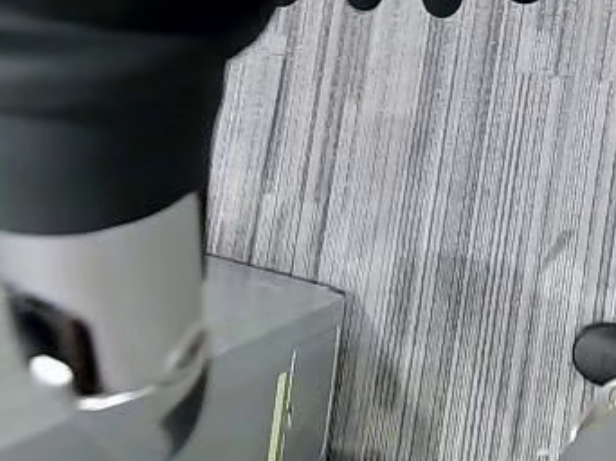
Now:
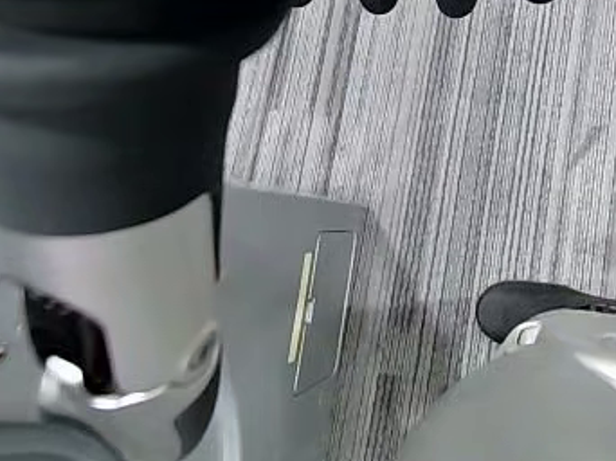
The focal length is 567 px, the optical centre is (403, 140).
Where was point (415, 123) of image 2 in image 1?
[395, 214]
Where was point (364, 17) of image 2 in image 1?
[348, 102]
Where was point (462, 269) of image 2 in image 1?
[439, 360]
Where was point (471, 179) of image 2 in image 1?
[447, 273]
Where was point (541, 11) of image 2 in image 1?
[514, 109]
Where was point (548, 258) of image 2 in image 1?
[518, 357]
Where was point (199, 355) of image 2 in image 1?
on the gripper
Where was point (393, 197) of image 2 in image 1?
[377, 284]
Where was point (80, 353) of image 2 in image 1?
on the gripper
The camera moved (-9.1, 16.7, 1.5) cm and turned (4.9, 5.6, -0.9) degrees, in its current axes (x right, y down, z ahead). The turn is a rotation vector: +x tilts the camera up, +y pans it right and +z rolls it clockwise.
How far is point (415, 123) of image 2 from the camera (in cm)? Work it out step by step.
Match in image 1: (395, 214)
Lens distortion: small
With the camera's turn undone = (395, 214) rotated by (-4.9, -5.6, 0.9) degrees = (337, 264)
Shift in y = 264 - 123 = 141 px
Pixels from centre = 264 - 140 = 124 px
Depth = (focal length * move down - pixels from centre * move ahead) / shift = (567 * 16.7 - 124 * 1.5) / 141 = (9468.9 - 186) / 141 = 9282.9 / 141 = 65.8 cm
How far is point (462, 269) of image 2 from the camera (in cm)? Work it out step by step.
Match in image 1: (439, 360)
Lens distortion: small
With the camera's turn undone = (439, 360) rotated by (-4.9, -5.6, 0.9) degrees = (380, 418)
Shift in y = 418 - 269 = 149 px
Pixels from centre = 418 - 140 = 278 px
Depth = (focal length * move down - pixels from centre * move ahead) / shift = (567 * 16.7 - 278 * 1.5) / 149 = (9468.9 - 417) / 149 = 9051.9 / 149 = 60.8 cm
